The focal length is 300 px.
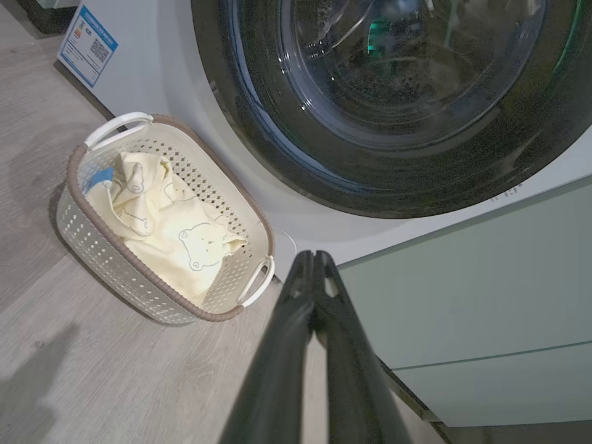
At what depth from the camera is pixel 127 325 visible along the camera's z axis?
462mm

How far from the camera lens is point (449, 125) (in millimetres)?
387

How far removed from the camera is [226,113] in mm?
431

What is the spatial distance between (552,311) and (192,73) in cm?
76.1

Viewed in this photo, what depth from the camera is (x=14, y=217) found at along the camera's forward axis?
409 mm

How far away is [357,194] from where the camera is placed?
1.489ft

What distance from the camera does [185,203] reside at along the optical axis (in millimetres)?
494

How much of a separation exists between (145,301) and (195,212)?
0.493ft

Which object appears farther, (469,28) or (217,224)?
(217,224)

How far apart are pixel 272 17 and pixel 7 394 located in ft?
1.781

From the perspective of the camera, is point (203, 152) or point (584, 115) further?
point (203, 152)

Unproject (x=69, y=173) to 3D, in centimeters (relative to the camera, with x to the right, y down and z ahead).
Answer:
(-25.3, -5.4, 34.4)

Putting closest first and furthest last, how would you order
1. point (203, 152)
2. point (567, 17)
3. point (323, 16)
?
1. point (567, 17)
2. point (323, 16)
3. point (203, 152)

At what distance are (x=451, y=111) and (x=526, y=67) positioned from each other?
9.4 cm

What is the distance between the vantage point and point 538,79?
312 mm

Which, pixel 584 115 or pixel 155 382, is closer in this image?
pixel 584 115

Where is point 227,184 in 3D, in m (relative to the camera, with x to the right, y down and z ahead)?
(-0.123, -0.066, 0.544)

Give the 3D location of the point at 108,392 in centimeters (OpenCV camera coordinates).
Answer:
(-25.2, 23.0, 41.3)

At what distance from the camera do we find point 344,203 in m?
0.466

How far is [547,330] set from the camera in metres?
0.575

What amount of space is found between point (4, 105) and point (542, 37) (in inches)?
28.61

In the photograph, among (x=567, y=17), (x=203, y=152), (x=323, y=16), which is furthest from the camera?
(x=203, y=152)

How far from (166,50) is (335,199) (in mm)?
330
